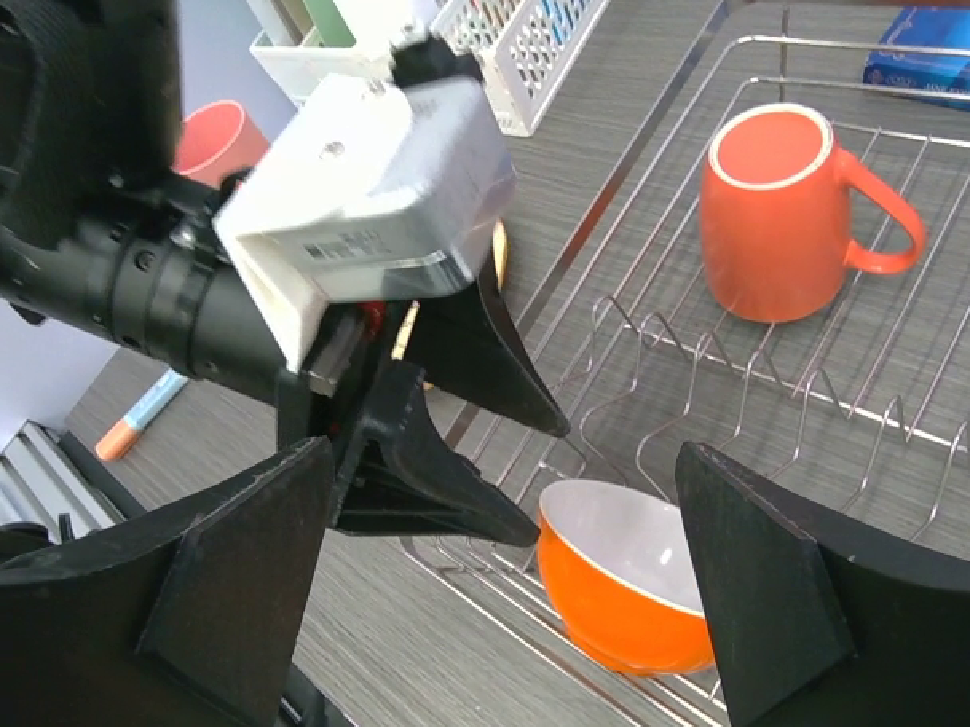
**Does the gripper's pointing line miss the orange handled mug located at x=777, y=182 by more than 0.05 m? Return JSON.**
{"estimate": true}

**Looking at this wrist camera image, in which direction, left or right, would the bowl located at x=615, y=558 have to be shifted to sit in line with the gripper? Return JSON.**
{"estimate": "left"}

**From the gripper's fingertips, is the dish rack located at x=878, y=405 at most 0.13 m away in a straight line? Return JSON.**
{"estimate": false}

